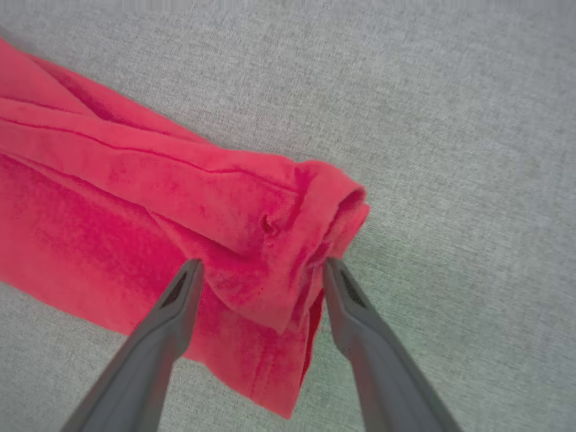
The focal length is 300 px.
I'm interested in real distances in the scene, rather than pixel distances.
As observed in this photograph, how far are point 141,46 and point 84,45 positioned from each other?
0.111 ft

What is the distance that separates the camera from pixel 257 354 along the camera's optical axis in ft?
0.426

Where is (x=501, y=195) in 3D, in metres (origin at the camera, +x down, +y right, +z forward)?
(-0.010, 0.100, 0.149)

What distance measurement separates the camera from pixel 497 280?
14.5cm

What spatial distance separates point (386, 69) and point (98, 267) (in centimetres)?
17.3

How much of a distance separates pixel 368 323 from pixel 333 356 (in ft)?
0.246

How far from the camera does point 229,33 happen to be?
0.505 feet

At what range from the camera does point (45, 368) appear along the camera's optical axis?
146 millimetres

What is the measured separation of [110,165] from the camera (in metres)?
0.128

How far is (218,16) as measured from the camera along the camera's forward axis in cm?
15.5

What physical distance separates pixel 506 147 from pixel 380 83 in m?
0.067

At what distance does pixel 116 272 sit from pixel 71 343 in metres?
0.055

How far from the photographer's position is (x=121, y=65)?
0.150 m

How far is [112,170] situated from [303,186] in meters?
0.087

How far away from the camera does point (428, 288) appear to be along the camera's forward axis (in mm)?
144

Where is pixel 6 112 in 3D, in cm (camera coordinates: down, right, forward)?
(-5.0, -13.4, 12.5)

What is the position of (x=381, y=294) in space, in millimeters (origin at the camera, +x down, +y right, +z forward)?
(37, 43, 144)

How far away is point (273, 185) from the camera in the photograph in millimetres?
126
